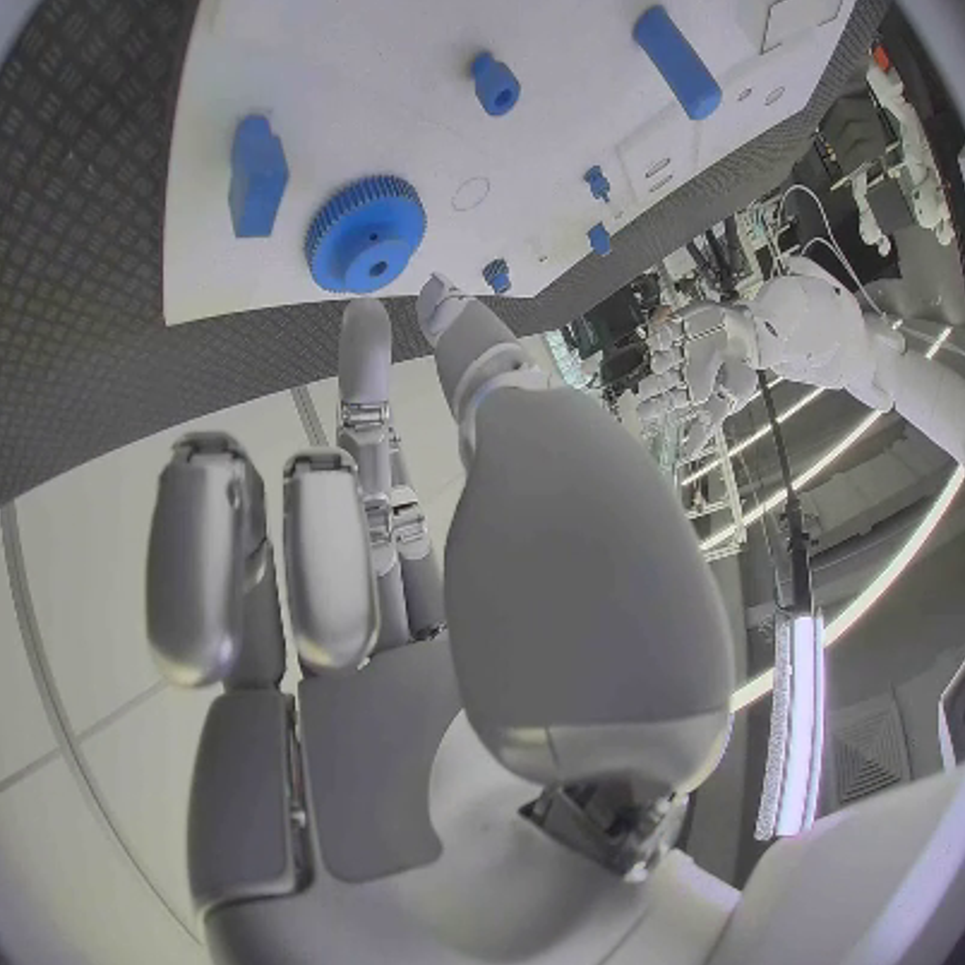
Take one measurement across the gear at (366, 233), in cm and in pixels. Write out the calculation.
Actual size ≈ 5.7 cm
Endpoints: (317, 283), (412, 188)
Apparent size = sqrt((412 - 317)^2 + (283 - 188)^2) = 134 px
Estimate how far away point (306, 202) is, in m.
0.110
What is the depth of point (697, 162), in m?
0.212
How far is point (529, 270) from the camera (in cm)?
31.6
